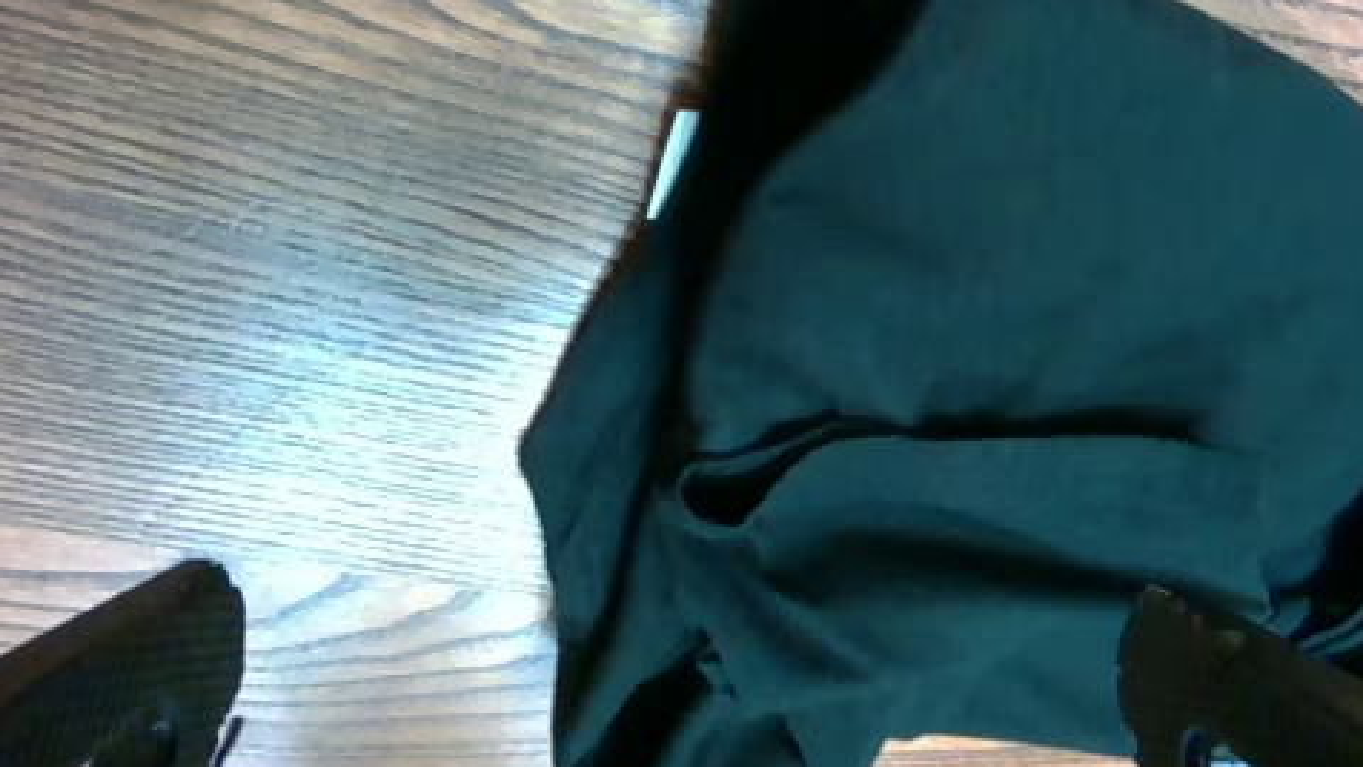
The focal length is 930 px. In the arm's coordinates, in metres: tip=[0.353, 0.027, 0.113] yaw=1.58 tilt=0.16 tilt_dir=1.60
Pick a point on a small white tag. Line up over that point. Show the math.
Small white tag: at (680, 130)
Spot straight below the gripper: (594, 198)
Offset right in the picture ≈ 0.019 m
Offset up in the picture ≈ 0.015 m
Picture right, in the arm's axes = (cos(yaw), sin(yaw)) = (cos(1.58), sin(1.58)) = (-0.009, 1.000)
Picture up, in the arm's axes = (-sin(yaw), cos(yaw)) = (-1.000, -0.009)
Move = offset right * picture right + offset up * picture up = 0.019 * (-0.009, 1.000) + 0.015 * (-1.000, -0.009) = (-0.015, 0.019) m
New position = tip + move = (0.353, 0.027) + (-0.015, 0.019) = (0.338, 0.046) m
Length of the move = sqrt((-0.015)^2 + 0.019^2) = 0.024 m
Lined up to begin with (within 0.02 m)? 0.024 >= 0.02, so no
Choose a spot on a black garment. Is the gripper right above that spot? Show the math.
Black garment: at (1069, 327)
Spot straight below the gripper: (594, 198)
Offset right in the picture ≈ 0.120 m
Offset up in the picture ≈ -0.040 m
Picture right, in the arm's axes = (cos(yaw), sin(yaw)) = (cos(1.58), sin(1.58)) = (-0.009, 1.000)
Picture up, in the arm's axes = (-sin(yaw), cos(yaw)) = (-1.000, -0.009)
Move = offset right * picture right + offset up * picture up = 0.120 * (-0.009, 1.000) + (-0.040) * (-1.000, -0.009) = (0.039, 0.120) m
New position = tip + move = (0.353, 0.027) + (0.039, 0.120) = (0.392, 0.147) m
Length of the move = sqrt(0.039^2 + 0.120^2) = 0.126 m
Lined up (within 0.02 m)? 0.126 >= 0.02, so no
